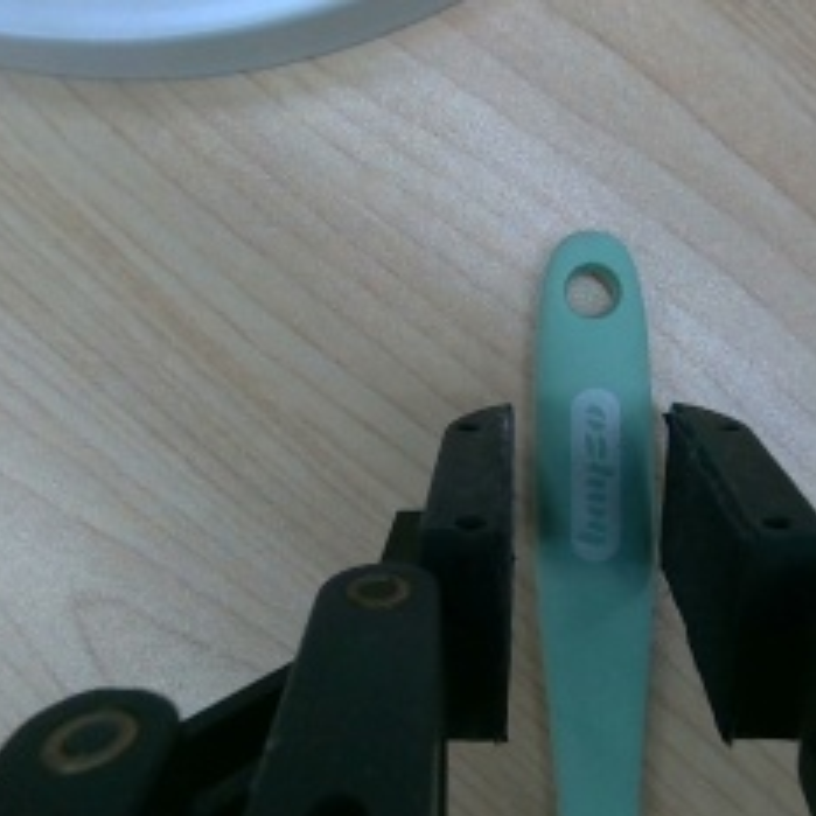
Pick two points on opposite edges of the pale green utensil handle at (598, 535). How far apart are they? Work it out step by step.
Physical span ≈ 1.6 cm
Edge pixels: (537, 535), (660, 535)
Apparent span = 660 − 537 = 123 px
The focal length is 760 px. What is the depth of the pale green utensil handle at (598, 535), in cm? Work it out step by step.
Distance from the camera = focal length × physical span / apparent span = 760 × 1.6 / 123 = 9.9 cm
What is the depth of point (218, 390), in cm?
11.5
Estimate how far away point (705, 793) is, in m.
0.121
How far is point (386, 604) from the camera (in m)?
0.067
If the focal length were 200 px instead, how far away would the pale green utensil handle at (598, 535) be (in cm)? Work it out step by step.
Distance from the camera = focal length × physical span / apparent span = 200 × 1.6 / 123 = 2.6 cm
